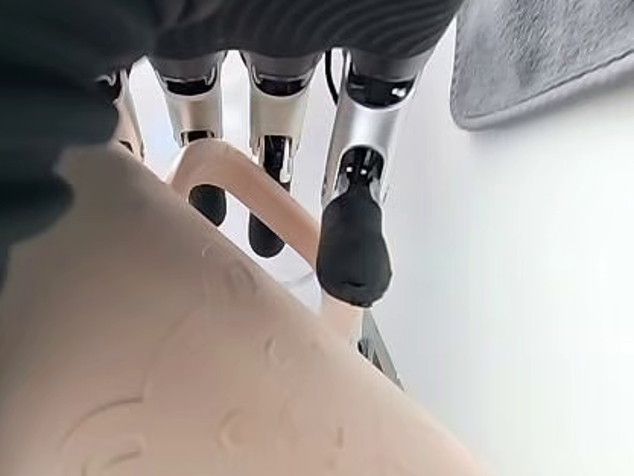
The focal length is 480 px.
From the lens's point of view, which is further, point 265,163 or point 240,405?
point 265,163

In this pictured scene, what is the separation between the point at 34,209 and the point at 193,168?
3.38 inches

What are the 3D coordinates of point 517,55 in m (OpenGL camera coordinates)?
(0.091, 0.085, -0.252)

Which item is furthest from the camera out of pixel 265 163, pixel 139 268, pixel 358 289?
pixel 265 163

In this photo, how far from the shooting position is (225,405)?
0.081 m

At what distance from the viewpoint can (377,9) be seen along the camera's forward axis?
80 mm

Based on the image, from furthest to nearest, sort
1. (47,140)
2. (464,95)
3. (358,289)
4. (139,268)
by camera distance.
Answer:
(464,95) > (358,289) > (139,268) > (47,140)

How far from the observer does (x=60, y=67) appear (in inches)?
1.93

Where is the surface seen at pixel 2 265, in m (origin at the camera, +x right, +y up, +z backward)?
(-0.039, -0.003, -0.055)

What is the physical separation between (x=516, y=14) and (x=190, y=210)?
225mm

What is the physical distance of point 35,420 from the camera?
0.215 feet

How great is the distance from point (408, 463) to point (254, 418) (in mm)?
35

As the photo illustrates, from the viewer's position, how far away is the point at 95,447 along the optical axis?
6.9cm

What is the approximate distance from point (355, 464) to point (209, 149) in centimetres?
9.1

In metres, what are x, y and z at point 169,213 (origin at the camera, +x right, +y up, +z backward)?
(-0.027, 0.005, -0.086)

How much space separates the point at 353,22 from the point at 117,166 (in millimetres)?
46

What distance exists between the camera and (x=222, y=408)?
0.080 metres

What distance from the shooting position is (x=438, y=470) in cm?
10.3

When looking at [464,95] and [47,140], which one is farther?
[464,95]

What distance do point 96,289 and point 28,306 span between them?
11mm

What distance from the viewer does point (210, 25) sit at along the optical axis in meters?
0.077

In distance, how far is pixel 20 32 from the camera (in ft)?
0.142

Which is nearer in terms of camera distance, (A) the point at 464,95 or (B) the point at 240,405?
(B) the point at 240,405
